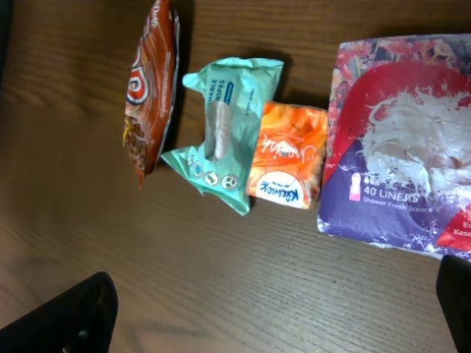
If they were exactly equal in size, which would fill more of the frame: the purple package or the teal packet @ x=236, y=82?
The purple package.
If the photo is rotated 180 degrees, on which side of the teal packet @ x=236, y=82 does the purple package appear, right or left?
Left.
To bring the camera into contact with one of the teal packet @ x=236, y=82 or the purple package, which needs more travel?
The teal packet.
Bucketing x into two bins where bin 0 is the left half, which does the purple package fall in, column 1 or column 0?
Column 1.
When handing tools across in bottom-to-top image order, which of the teal packet @ x=236, y=82 or the purple package passes over last?
The teal packet.
